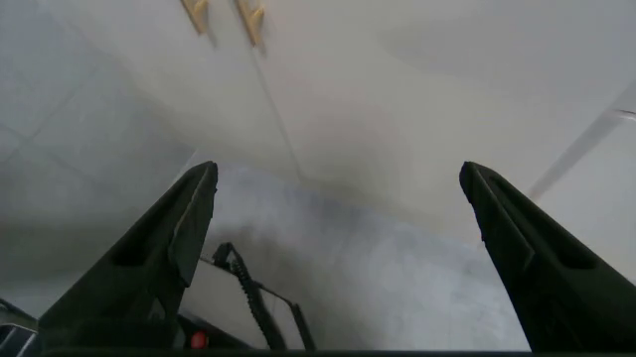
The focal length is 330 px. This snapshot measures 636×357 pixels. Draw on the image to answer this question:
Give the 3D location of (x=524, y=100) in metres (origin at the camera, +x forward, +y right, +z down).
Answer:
(0.303, 0.192, -0.073)

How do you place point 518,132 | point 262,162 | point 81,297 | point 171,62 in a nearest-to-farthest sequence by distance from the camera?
point 81,297 < point 518,132 < point 171,62 < point 262,162

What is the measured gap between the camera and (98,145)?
2.417 ft

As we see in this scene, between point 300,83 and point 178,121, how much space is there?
1.386 ft

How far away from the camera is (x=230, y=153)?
776 mm

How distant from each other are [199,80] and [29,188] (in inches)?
16.92

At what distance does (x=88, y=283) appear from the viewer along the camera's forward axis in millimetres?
74

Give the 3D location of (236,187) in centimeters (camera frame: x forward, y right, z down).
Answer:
(93.0, -23.0, 2.6)

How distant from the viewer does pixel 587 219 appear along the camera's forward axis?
407mm

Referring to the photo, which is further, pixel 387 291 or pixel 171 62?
pixel 387 291

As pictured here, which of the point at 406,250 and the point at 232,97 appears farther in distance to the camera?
the point at 406,250

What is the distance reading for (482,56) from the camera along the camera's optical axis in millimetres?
284

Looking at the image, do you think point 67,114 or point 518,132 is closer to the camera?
point 518,132

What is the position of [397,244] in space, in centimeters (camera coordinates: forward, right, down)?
(77.6, 19.1, 15.6)

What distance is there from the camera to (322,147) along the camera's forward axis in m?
0.55

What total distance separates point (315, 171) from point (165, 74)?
31.7 cm

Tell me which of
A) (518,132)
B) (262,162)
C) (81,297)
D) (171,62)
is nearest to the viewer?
(81,297)

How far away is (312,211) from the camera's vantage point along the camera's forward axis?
857 millimetres

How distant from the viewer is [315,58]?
0.38m

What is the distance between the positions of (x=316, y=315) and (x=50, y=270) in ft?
2.03

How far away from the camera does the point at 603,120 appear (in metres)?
0.29

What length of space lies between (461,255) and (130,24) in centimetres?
76.3

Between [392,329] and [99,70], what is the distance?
0.83m
